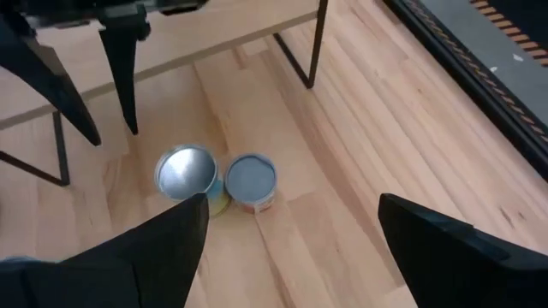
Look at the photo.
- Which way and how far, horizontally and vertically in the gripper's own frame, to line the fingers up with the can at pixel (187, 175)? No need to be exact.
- Move the gripper 10 cm to the left and 7 cm down.
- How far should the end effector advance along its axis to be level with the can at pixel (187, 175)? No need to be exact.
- I'd say 18 cm.
